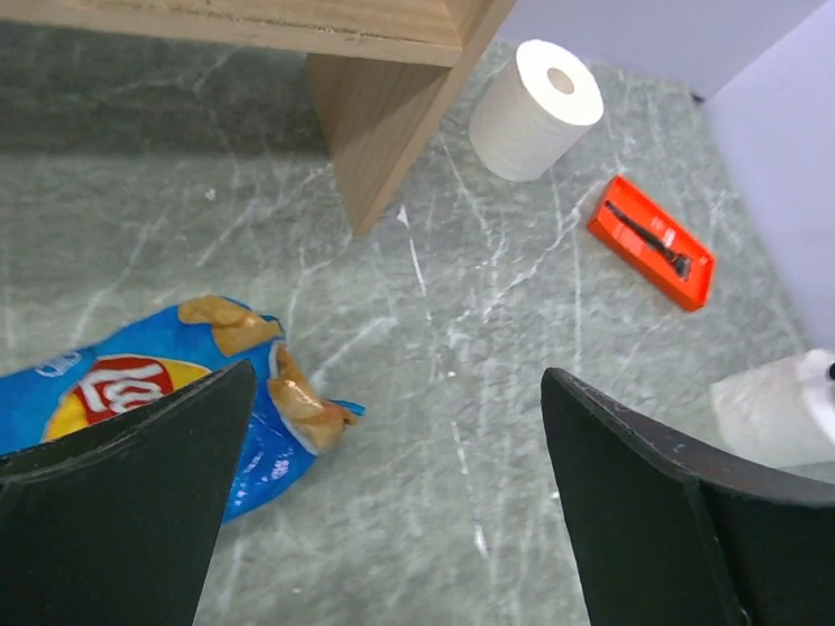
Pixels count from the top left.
Would the roll at (x=540, y=103) be narrow enough to fit between fingers spread 20cm apart?
A) Yes
B) No
Answer:
A
Which horizontal direction must the blue snack bag at (x=161, y=352) itself travel to be centred in the picture?
A) left
B) right
Answer:
B
When the blue snack bag at (x=161, y=352) is the comparison point, does the roll at (x=540, y=103) sit closer to the camera or farther from it?
A) farther
B) closer
Answer:
A
which direction does the roll at (x=540, y=103) need to be dragged to reach the blue snack bag at (x=161, y=352), right or left?
A) left
B) right
Answer:
A
